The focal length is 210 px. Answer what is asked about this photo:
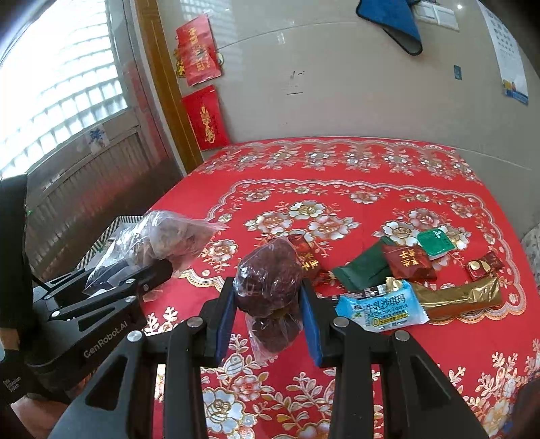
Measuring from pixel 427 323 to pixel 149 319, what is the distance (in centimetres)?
33.7

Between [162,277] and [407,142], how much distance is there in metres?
0.679

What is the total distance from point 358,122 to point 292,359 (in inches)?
25.50

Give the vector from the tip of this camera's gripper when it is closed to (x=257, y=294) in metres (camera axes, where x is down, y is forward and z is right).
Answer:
(-0.005, -0.035, -0.006)

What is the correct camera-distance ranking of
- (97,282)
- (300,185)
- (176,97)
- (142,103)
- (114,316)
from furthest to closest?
(176,97), (142,103), (300,185), (97,282), (114,316)

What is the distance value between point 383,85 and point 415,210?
43.5cm

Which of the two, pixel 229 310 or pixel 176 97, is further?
pixel 176 97

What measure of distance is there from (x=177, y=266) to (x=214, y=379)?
12.2 cm

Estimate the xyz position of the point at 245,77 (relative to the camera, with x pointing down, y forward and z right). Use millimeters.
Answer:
(-508, 566, -73)

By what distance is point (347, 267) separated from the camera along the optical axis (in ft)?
0.738

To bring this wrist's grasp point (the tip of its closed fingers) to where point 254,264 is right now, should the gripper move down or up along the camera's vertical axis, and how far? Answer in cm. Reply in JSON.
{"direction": "up", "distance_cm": 1.8}

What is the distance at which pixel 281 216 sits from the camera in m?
0.340

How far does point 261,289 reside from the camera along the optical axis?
9.5 centimetres

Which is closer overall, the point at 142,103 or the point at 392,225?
the point at 392,225

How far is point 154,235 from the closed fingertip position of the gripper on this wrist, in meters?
0.089

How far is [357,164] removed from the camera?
42.5cm

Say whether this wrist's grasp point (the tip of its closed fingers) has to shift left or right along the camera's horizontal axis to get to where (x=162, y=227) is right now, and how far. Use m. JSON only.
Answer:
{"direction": "left", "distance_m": 0.076}

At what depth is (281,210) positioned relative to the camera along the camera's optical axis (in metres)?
0.351

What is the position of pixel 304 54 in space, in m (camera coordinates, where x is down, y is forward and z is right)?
(-0.524, 0.457, 0.112)

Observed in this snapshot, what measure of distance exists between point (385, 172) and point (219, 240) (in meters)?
0.361

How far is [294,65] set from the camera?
1.623ft

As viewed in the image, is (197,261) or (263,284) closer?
(263,284)

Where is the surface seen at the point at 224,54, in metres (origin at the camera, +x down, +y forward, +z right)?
(-0.597, 0.519, -0.148)

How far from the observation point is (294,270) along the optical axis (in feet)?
0.351

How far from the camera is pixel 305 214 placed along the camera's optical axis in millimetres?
331

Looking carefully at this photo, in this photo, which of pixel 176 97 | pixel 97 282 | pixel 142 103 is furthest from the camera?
pixel 176 97

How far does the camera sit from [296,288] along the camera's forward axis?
0.103m
